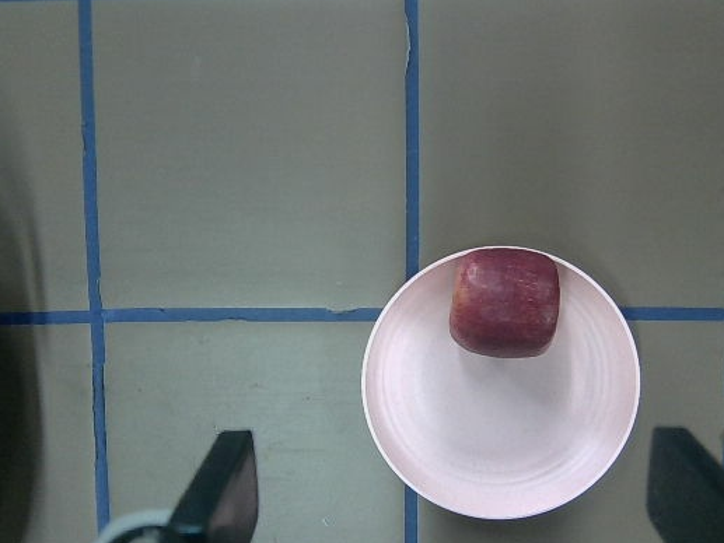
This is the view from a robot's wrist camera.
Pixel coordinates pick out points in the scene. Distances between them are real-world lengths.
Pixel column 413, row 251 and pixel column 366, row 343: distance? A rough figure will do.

8 cm

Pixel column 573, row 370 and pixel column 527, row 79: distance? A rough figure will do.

21 cm

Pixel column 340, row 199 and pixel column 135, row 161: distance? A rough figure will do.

15 cm

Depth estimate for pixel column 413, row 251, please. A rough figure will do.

48 cm

